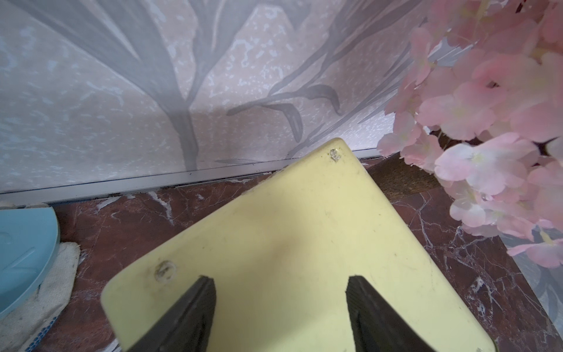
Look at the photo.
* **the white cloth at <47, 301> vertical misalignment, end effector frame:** 5.7 in down.
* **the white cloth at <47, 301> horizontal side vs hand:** Left.
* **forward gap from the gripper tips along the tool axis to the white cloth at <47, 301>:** 3.3 in.
